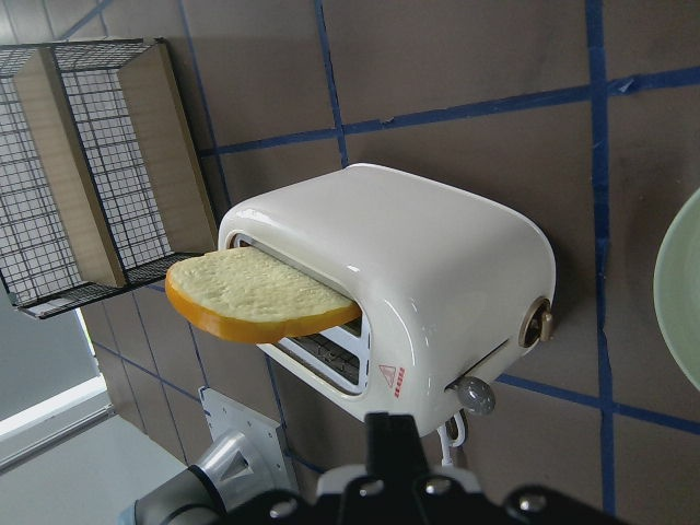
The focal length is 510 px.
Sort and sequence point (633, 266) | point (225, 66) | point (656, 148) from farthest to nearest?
point (225, 66), point (633, 266), point (656, 148)

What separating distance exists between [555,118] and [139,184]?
0.670 m

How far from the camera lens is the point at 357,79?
463mm

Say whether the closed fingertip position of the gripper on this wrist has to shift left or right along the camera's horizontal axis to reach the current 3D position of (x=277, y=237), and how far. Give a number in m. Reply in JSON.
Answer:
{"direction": "left", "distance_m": 0.066}

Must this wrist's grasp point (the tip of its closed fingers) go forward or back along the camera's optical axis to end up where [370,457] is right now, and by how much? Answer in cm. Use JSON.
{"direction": "back", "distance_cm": 2.8}

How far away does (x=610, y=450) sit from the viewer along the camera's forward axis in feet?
1.332

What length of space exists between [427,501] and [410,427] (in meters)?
0.038

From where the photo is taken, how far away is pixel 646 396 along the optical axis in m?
0.370

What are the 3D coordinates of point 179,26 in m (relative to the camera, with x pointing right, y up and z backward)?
(-0.223, 0.294, -0.637)

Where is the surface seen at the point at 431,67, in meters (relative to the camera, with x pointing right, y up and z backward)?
(0.060, 0.154, -0.405)

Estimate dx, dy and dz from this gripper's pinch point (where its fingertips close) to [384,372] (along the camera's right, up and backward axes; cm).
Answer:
(0.6, -1.0, -15.1)

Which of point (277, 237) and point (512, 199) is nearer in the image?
point (277, 237)

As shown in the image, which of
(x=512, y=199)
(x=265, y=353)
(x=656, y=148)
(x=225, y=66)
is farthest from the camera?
(x=265, y=353)

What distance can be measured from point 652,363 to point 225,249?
32.5 centimetres

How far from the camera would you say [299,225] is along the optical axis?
0.348 meters

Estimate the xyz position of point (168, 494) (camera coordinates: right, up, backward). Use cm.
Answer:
(-29.2, -36.7, -78.4)

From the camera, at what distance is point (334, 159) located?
0.520 meters

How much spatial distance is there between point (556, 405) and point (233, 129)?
47.5 centimetres

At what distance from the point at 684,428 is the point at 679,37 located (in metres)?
0.262

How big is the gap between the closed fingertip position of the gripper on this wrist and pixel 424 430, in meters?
0.164

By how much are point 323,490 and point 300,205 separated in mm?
274

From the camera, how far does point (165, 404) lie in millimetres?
1214

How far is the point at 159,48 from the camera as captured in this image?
2.165 feet

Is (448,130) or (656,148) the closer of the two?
(656,148)

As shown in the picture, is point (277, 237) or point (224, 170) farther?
point (224, 170)

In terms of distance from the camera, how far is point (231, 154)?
2.133 ft

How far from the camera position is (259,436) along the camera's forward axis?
843mm
